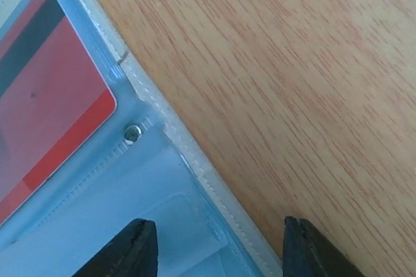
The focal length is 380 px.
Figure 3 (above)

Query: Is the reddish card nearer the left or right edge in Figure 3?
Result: left
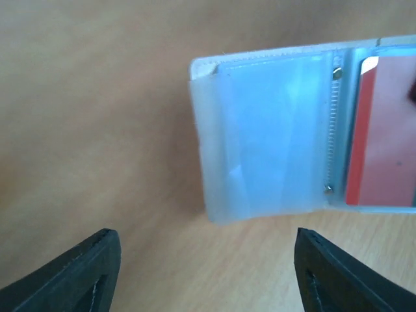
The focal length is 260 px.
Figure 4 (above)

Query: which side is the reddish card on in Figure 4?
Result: right
